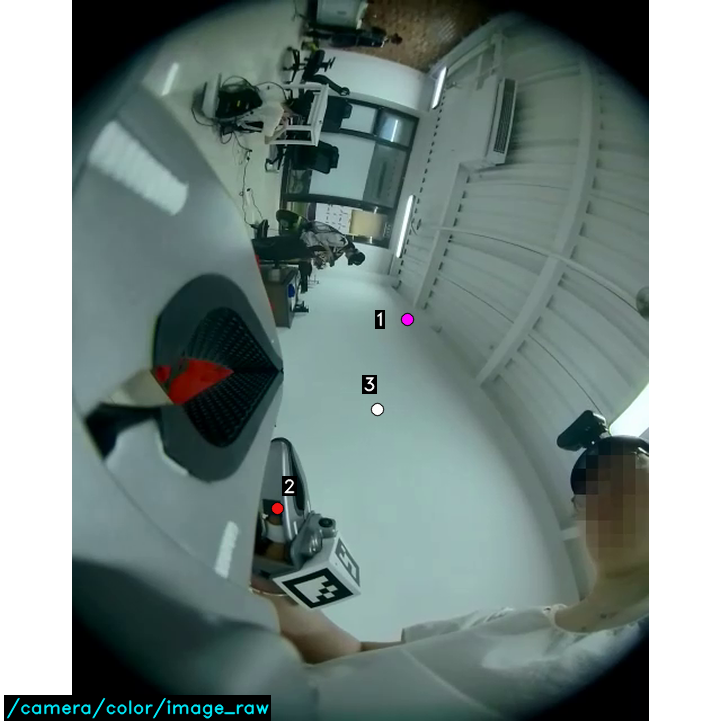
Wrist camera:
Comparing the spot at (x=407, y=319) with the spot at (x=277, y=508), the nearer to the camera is the spot at (x=277, y=508).
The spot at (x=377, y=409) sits 1.25 m from the camera.
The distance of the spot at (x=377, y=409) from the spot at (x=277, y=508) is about 1.15 m.
